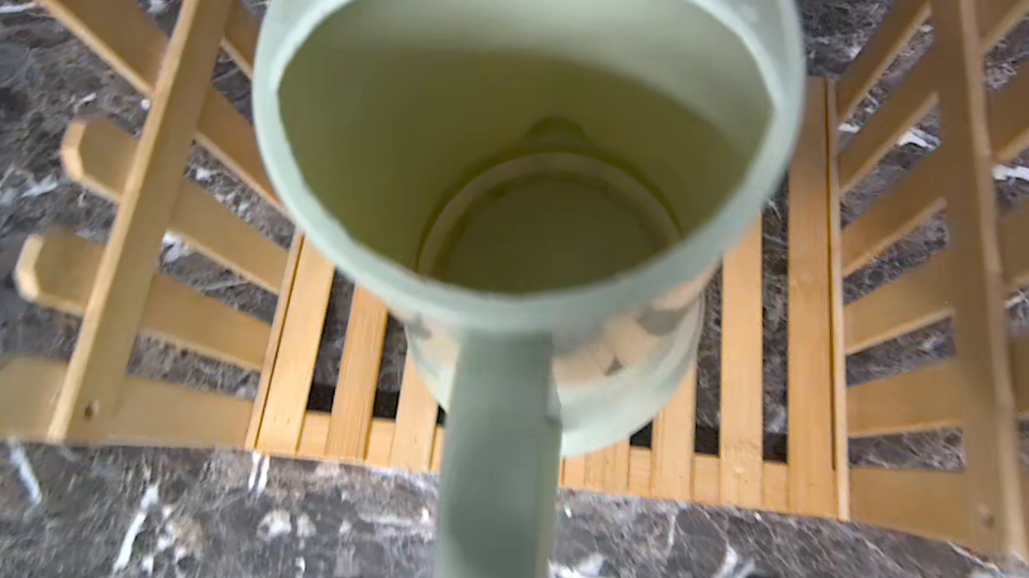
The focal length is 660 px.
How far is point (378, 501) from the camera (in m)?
0.328
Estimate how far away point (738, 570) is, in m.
0.313
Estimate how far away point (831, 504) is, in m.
0.301
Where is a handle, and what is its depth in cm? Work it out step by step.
Pixel: (503, 409)
Edge pixels: (441, 490), (553, 500)
Size in pixels = √((553 − 441)² + (500 − 490)²) = 112 px
Actual size ≈ 2.0 cm
Depth = focal length × actual size / size in pixels = 660 × 2.0 / 112 = 11.8 cm
